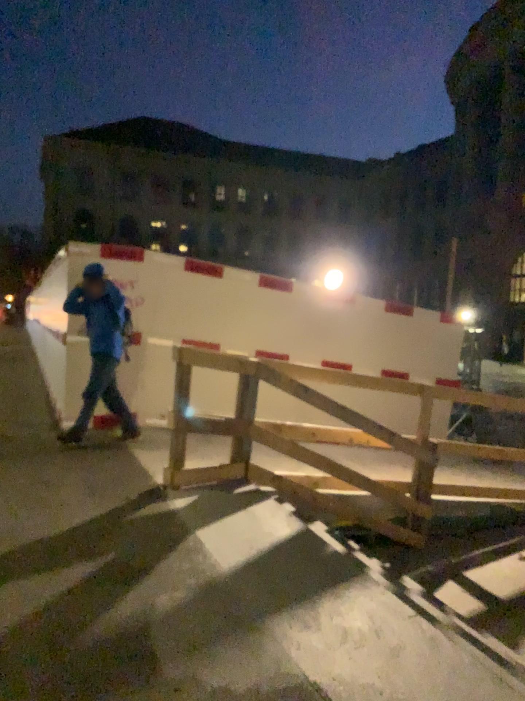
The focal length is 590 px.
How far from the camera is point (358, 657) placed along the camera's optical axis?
2314mm

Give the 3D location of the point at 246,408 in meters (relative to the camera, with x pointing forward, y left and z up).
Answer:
(4.75, 0.12, -0.53)

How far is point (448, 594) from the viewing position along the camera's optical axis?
4406 mm

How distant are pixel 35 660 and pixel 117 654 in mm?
308

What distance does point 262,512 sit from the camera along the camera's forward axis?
3.93 metres

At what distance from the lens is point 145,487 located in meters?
4.42

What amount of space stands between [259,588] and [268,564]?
0.28m

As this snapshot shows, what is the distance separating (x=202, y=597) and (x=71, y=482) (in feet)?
6.99

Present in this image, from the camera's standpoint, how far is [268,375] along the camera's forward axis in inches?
185

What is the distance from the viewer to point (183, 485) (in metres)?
4.49

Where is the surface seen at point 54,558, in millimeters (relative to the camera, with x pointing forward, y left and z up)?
(3176, 1116, -1164)

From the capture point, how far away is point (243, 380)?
470 cm

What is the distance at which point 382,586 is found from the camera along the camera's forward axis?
3014 mm

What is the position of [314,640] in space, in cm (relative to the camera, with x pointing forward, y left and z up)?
(242, -22, -123)

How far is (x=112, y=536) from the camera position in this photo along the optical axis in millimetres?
3482
